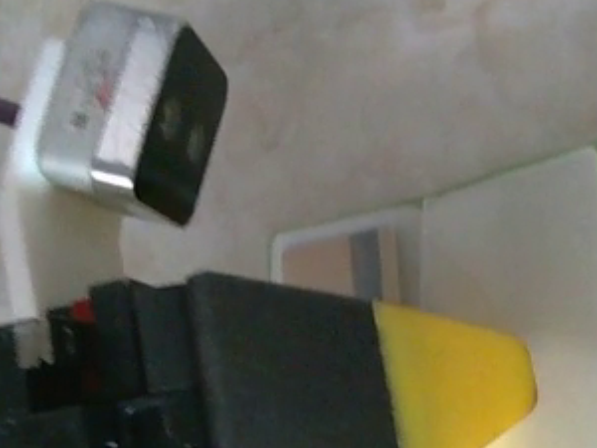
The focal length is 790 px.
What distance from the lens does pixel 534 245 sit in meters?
0.19

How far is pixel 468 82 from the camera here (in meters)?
0.23

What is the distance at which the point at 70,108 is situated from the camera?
0.573 feet

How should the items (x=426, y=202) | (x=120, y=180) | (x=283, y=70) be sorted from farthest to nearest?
(x=283, y=70), (x=426, y=202), (x=120, y=180)

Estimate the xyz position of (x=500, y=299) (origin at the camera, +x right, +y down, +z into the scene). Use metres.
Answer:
(0.051, 0.019, 0.193)

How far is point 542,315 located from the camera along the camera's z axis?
0.18m

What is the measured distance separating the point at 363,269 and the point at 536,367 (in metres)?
0.07

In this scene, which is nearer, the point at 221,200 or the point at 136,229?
the point at 221,200

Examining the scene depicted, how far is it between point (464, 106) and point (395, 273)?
0.05 metres

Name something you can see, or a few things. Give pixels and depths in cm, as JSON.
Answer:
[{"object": "holder", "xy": [532, 321], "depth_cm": 18.4}]

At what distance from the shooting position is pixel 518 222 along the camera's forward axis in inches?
7.56

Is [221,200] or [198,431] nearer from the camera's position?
[198,431]

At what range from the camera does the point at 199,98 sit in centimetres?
19.4

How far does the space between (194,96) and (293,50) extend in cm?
11.0

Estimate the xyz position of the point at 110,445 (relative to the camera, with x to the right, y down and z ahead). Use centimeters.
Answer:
(-3.3, 3.9, 13.9)

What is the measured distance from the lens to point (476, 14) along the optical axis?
22.8cm

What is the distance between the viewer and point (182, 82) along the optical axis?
0.18 m

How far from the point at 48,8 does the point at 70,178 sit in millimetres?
344
